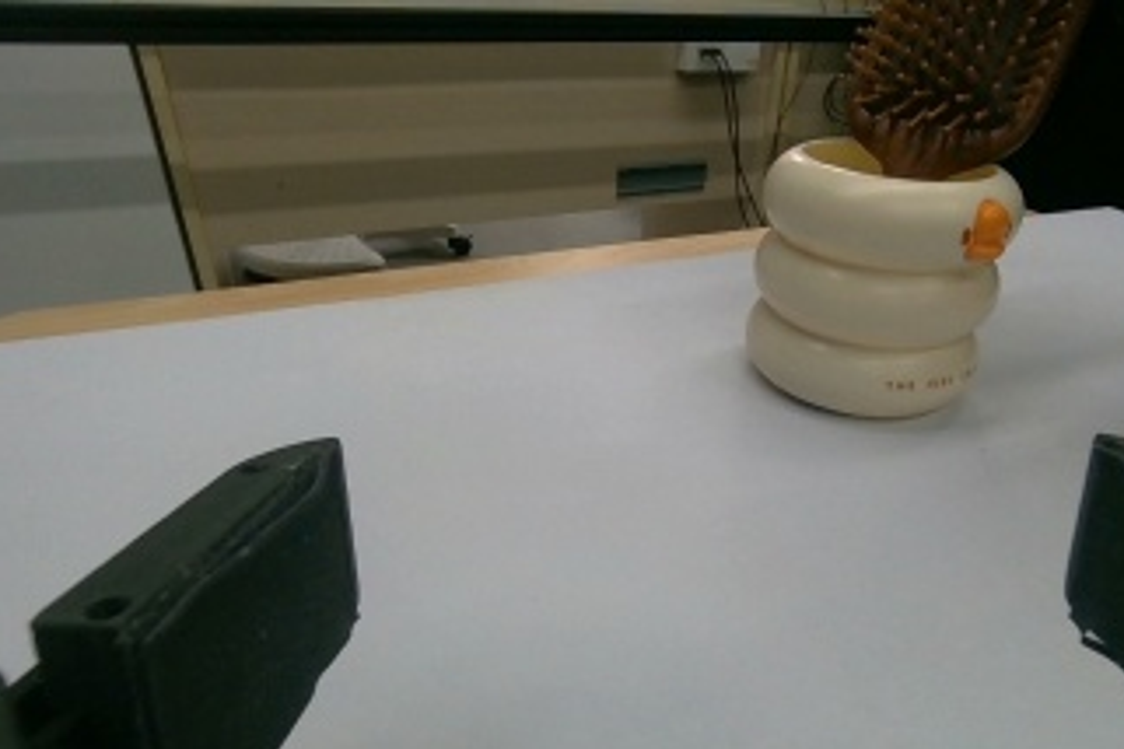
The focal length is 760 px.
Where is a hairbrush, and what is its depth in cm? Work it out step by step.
Pixel: (954, 61)
Edge pixels: (852, 89), (1055, 89)
Span in pixels = 1055 - 852 = 203 px
Actual span ~ 7.6 cm
Depth = focal length * actual span / span in pixels = 760 * 7.6 / 203 = 28.5 cm
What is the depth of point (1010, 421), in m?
0.327
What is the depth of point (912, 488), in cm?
28.2
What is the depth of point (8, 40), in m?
0.813
